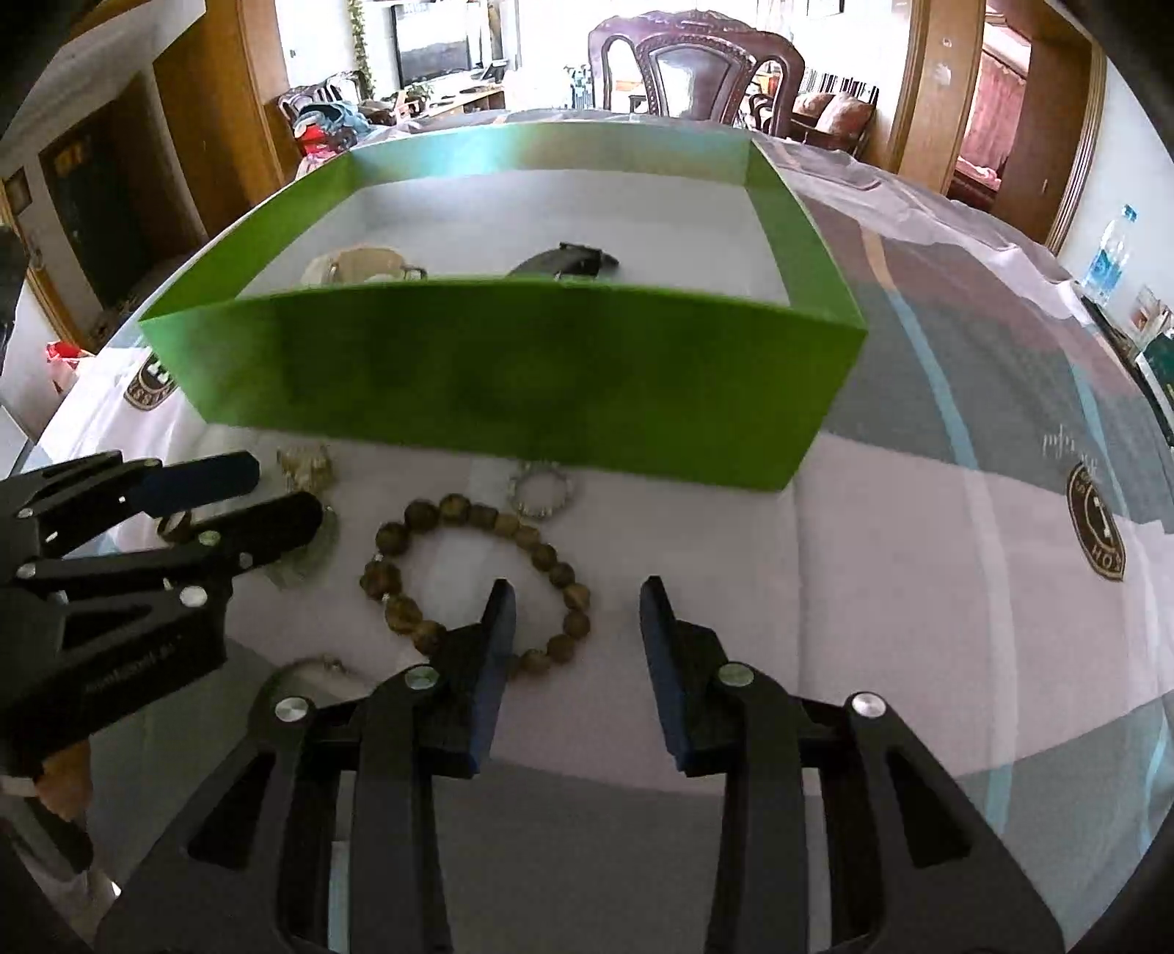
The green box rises 7.2 centimetres from the table.
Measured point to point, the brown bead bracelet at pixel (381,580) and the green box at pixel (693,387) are 10.8 centimetres apart.
